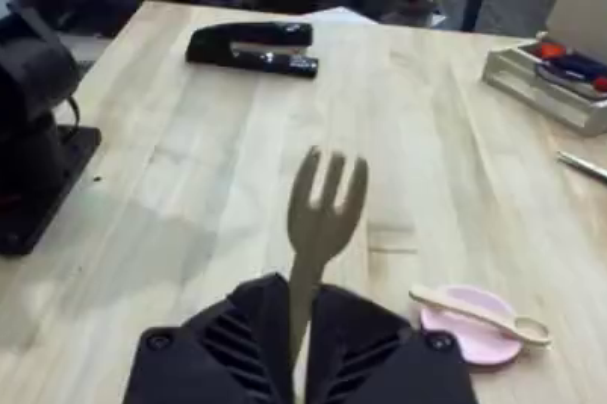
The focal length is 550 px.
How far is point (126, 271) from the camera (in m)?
0.461
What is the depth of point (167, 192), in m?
0.542
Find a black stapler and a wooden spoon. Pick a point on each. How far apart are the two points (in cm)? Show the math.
Black stapler: pixel (245, 46), depth ~ 74.6 cm
Wooden spoon: pixel (524, 327), depth ~ 43.7 cm
Offset across the image ~ 42.4 cm
Depth offset = 74.6 - 43.7 = 30.9 cm
Straight-line distance = sqrt(offset across the image**2 + depth offset**2) = sqrt(42.4**2 + 30.9**2) = 52.5 cm
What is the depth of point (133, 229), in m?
0.500
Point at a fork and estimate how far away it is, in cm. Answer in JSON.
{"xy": [323, 221], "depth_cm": 19.6}
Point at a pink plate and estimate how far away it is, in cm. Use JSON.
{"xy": [491, 348], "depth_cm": 41.6}
